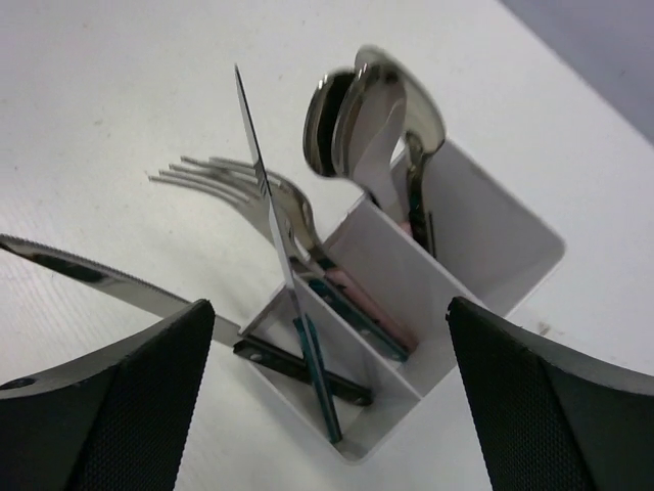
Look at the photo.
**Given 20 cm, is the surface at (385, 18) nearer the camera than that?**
nope

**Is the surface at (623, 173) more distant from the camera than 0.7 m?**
nope

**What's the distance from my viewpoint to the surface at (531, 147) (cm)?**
It's 38.9 cm away.

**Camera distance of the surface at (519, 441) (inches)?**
The depth is 3.7 in.

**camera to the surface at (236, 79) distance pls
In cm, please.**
It's roughly 35.1 cm from the lens.

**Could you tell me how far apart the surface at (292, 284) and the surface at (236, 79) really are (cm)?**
About 23.2 cm, straight-line.

